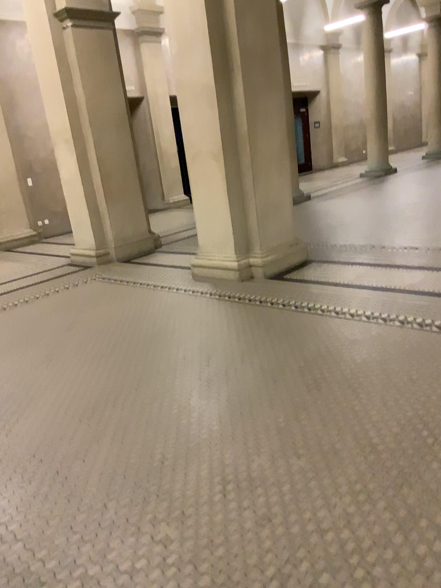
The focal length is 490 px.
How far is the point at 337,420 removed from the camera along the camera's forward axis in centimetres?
238

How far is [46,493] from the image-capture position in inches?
84.1

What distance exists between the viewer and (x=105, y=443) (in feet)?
8.07

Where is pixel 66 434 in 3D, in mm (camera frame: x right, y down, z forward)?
(-815, 781, 2594)

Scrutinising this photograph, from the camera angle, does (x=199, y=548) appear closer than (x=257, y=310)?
Yes

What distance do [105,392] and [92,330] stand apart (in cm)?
122

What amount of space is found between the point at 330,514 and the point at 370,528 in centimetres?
15

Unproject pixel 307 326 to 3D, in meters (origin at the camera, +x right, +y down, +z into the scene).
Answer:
(0.66, 0.29, 3.63)

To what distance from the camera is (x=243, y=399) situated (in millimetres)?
2691

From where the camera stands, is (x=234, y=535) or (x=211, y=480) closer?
(x=234, y=535)

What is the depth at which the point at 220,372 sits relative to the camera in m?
3.06

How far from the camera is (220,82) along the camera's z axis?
4734 millimetres

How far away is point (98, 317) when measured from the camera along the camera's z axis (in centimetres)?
445

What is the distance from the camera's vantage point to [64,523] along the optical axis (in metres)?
1.94

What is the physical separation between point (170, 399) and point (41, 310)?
2615 mm

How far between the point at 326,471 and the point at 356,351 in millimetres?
1183

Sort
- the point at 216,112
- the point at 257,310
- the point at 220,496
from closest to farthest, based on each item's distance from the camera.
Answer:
1. the point at 220,496
2. the point at 257,310
3. the point at 216,112

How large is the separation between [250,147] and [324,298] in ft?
5.80

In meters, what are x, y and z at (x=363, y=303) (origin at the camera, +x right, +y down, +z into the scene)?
(1.15, 0.13, 3.90)

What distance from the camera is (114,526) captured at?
189 centimetres

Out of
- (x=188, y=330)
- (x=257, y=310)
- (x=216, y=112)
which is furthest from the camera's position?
(x=216, y=112)

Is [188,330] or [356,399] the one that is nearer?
[356,399]

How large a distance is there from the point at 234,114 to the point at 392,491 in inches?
152
